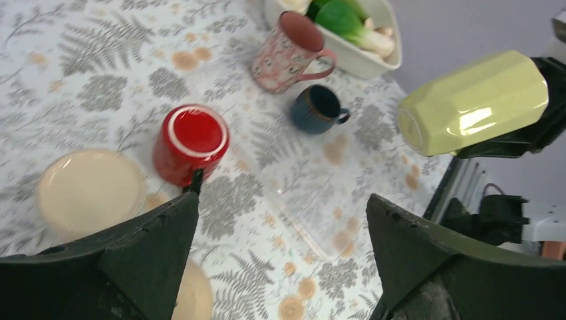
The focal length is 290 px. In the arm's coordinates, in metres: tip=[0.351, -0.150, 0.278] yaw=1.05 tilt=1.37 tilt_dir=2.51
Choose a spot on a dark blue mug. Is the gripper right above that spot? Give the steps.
Dark blue mug: at (317, 113)
Where the gripper would land: (186, 263)
Error right in the picture ≈ 0.169 m
Error up in the picture ≈ 0.247 m
Picture right, in the arm's axes = (cos(yaw), sin(yaw)) = (cos(1.05), sin(1.05)) = (0.498, 0.867)
Picture up, in the arm's axes = (-sin(yaw), cos(yaw)) = (-0.867, 0.498)
Move = error right × picture right + error up × picture up = 0.169 × (0.498, 0.867) + 0.247 × (-0.867, 0.498) = (-0.130, 0.270) m
New position = tip + move = (0.351, -0.150) + (-0.130, 0.270) = (0.221, 0.120) m
Distance to move = √((-0.130)² + 0.270²) = 0.300 m
Lined up (within 0.02 m)? 0.300 ≥ 0.02, so no
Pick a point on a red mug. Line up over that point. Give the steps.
Red mug: at (193, 137)
Where the gripper would land: (186, 263)
Error right in the picture ≈ -0.026 m (measured in the arm's xy plane; from this camera angle, the point appears right of the landing spot)
Error up in the picture ≈ 0.132 m
Picture right, in the arm's axes = (cos(yaw), sin(yaw)) = (cos(1.05), sin(1.05)) = (0.498, 0.867)
Picture up, in the arm's axes = (-sin(yaw), cos(yaw)) = (-0.867, 0.498)
Move = error right × picture right + error up × picture up = -0.026 × (0.498, 0.867) + 0.132 × (-0.867, 0.498) = (-0.127, 0.043) m
New position = tip + move = (0.351, -0.150) + (-0.127, 0.043) = (0.224, -0.107) m
Distance to move = √((-0.127)² + 0.043²) = 0.134 m
Already lined up (within 0.02 m)? 0.134 ≥ 0.02, so no
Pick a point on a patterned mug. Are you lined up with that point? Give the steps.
Patterned mug: at (294, 46)
Where the gripper would land: (186, 263)
Error right in the picture ≈ 0.095 m
Error up in the picture ≈ 0.314 m
Picture right, in the arm's axes = (cos(yaw), sin(yaw)) = (cos(1.05), sin(1.05)) = (0.498, 0.867)
Picture up, in the arm's axes = (-sin(yaw), cos(yaw)) = (-0.867, 0.498)
Move = error right × picture right + error up × picture up = 0.095 × (0.498, 0.867) + 0.314 × (-0.867, 0.498) = (-0.225, 0.239) m
New position = tip + move = (0.351, -0.150) + (-0.225, 0.239) = (0.126, 0.089) m
Distance to move = √((-0.225)² + 0.239²) = 0.328 m
Lined up (within 0.02 m)? 0.328 ≥ 0.02, so no
